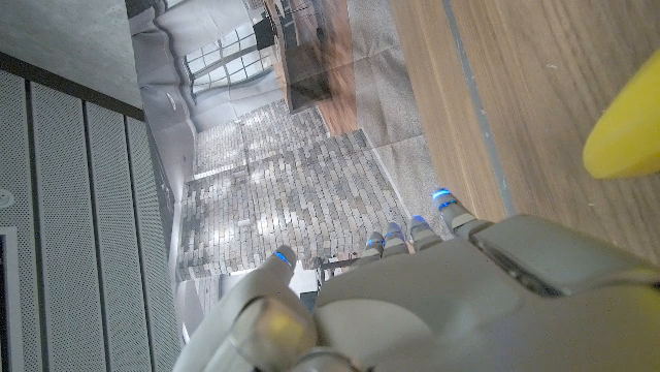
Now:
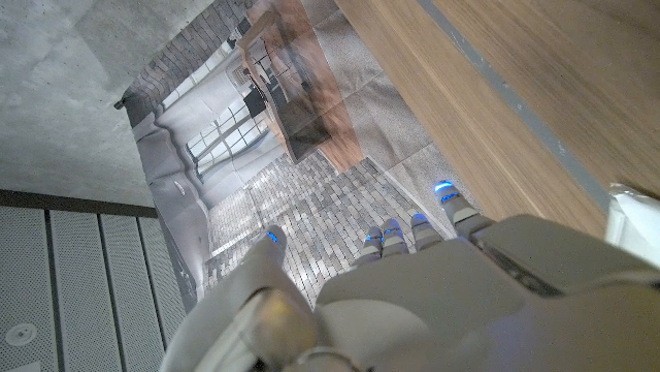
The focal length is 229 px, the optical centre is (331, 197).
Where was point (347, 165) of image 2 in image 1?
[339, 131]
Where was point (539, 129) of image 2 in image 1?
[495, 160]
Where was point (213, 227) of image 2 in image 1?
[199, 152]
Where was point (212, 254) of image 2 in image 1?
[195, 177]
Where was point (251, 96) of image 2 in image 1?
[261, 25]
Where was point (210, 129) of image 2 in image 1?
[213, 48]
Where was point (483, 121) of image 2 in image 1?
[461, 133]
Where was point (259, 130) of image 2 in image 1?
[262, 66]
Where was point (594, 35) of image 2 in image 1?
[543, 100]
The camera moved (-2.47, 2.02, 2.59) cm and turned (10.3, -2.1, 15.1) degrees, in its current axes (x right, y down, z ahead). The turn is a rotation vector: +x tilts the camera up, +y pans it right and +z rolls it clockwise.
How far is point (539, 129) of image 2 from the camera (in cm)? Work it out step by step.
Same point in image 1: (495, 160)
Lens distortion: small
Without the rotation = (495, 160) rotated by (-10.3, 2.1, -15.1) degrees = (493, 158)
Disparity in x = 493 - 539 = -46 px
Pixels from centre = 493 - 331 = 162 px
Depth = (focal length * move right - pixels from centre * move ahead) / disparity = (229 * (-2.47) - 162 * 2.59) / (-46) = (-565.63 - 419.58) / (-46) = -985.21 / (-46) = 21.4 cm
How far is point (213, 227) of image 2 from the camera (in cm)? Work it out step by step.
Same point in image 1: (199, 152)
Lens distortion: small
Without the rotation = (199, 152) rotated by (-10.3, 2.1, -15.1) degrees = (209, 227)
Disparity in x = 209 - 213 = -4 px, too small to triangulate
Depth by eye: about 70.0 cm
